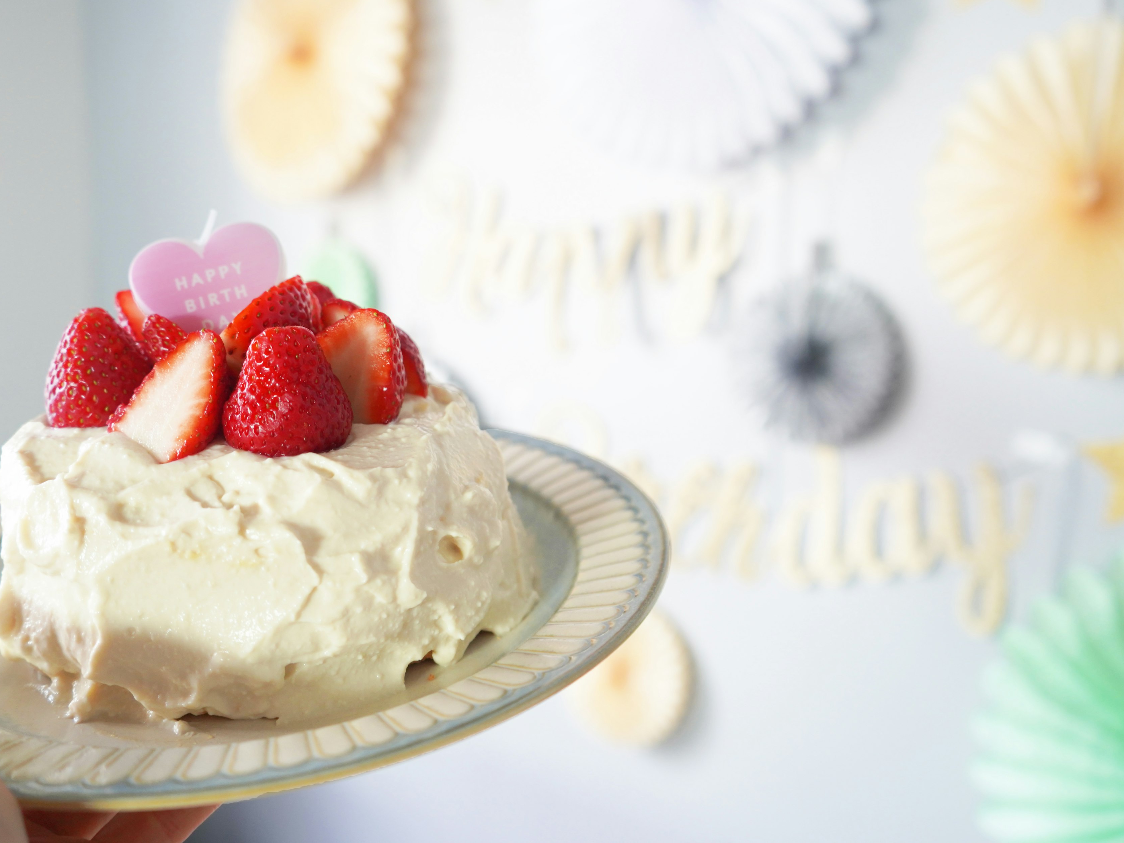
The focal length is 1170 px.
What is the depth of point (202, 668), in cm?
26.9
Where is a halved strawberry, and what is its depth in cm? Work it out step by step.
Pixel: (178, 400)
Endpoints: (146, 448), (219, 337)
Span in the image = sqrt((219 - 146)^2 + (448 - 337)^2) = 133 px
Real span: about 3.3 cm
Distance = focal length * real span / span in the image = 1170 * 3.3 / 133 = 29.0 cm
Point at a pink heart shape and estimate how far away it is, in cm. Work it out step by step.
Pixel: (206, 275)
Endpoints: (134, 294), (282, 255)
Span in the image = sqrt((282 - 134)^2 + (294 - 255)^2) = 153 px
Real span: about 4.3 cm
Distance = focal length * real span / span in the image = 1170 * 4.3 / 153 = 32.9 cm
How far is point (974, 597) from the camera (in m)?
0.482
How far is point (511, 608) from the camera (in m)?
0.305
